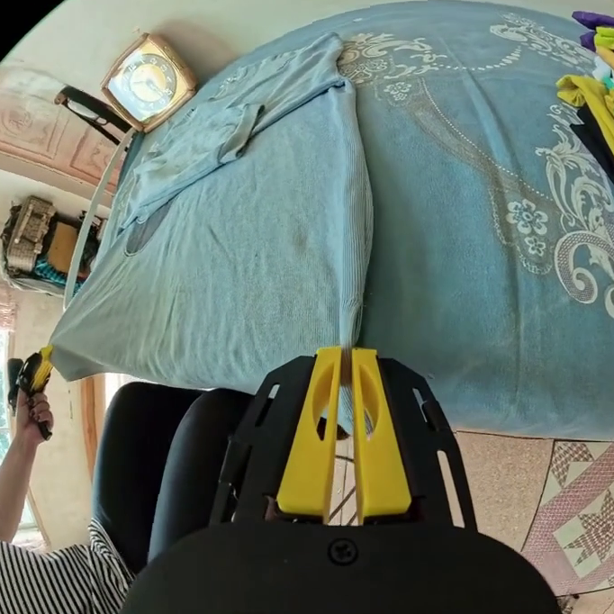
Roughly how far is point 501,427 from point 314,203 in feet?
1.034

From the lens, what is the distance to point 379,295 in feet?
0.752

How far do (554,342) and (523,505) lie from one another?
807 mm

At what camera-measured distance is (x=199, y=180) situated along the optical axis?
483 millimetres

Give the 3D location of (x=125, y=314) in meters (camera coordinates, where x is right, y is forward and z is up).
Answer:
(-0.402, 0.492, 0.002)

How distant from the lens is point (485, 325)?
0.173 m

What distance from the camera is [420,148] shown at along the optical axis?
0.255m

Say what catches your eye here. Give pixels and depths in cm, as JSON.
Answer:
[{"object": "blue bedspread", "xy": [486, 296], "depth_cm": 17.8}, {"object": "blue long-sleeve shirt", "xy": [251, 252], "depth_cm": 33.2}]

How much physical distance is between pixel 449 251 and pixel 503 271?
0.171 ft

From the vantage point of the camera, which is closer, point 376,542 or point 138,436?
point 376,542

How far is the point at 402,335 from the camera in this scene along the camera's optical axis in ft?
0.680

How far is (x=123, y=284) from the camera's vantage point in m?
0.538

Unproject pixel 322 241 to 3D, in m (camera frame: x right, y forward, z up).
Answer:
(0.016, 0.279, 0.072)

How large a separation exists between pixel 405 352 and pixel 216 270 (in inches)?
11.19

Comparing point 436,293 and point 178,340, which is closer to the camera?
point 436,293

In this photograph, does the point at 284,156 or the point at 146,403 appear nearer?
the point at 284,156

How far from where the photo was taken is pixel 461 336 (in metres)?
0.181

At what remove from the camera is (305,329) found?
0.848 feet
